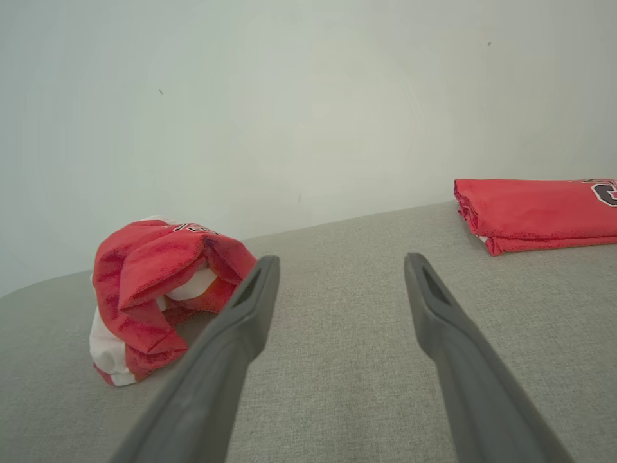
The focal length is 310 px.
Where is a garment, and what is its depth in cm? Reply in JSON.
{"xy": [147, 283], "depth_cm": 21.9}
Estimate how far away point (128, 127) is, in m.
0.566
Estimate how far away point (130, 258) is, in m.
0.236
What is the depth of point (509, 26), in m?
0.495
